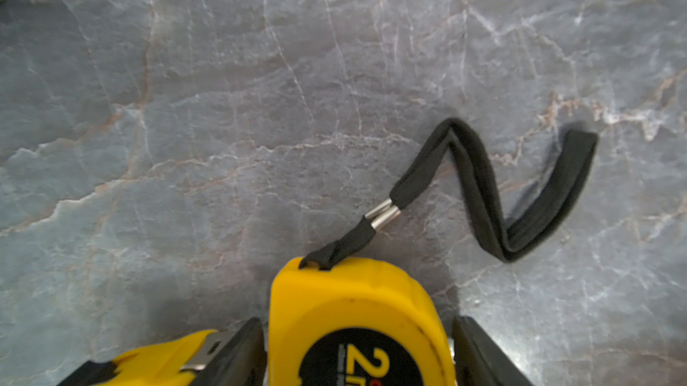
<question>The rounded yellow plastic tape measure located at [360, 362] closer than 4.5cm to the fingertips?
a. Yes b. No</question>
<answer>a. Yes</answer>
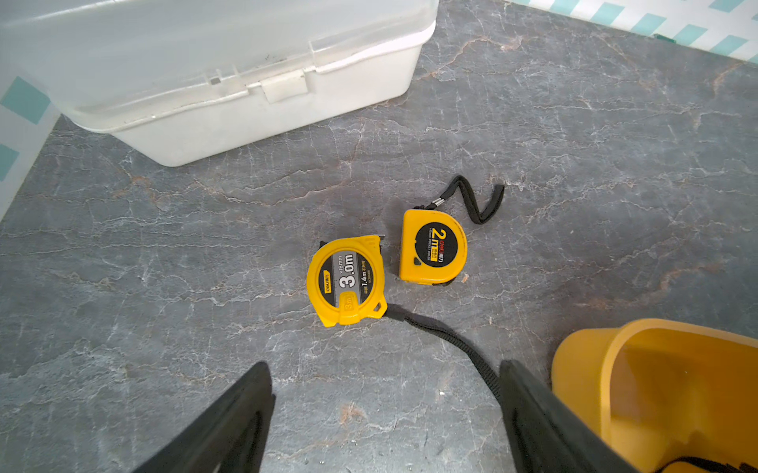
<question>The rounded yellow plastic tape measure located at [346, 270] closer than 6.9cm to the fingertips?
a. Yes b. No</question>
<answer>b. No</answer>
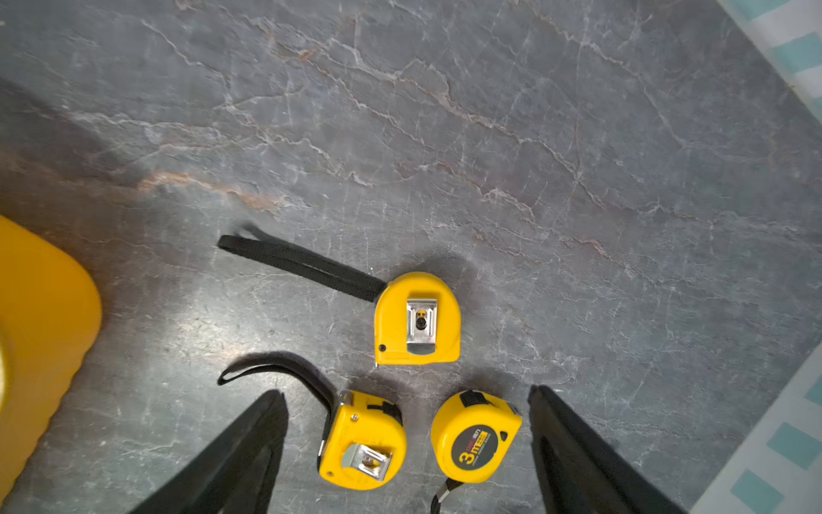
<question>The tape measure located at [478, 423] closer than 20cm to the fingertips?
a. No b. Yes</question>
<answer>b. Yes</answer>
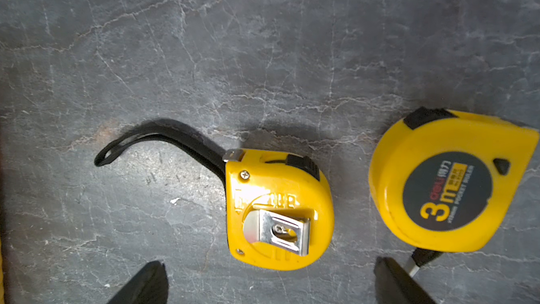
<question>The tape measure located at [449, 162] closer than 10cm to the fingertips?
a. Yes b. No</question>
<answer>a. Yes</answer>
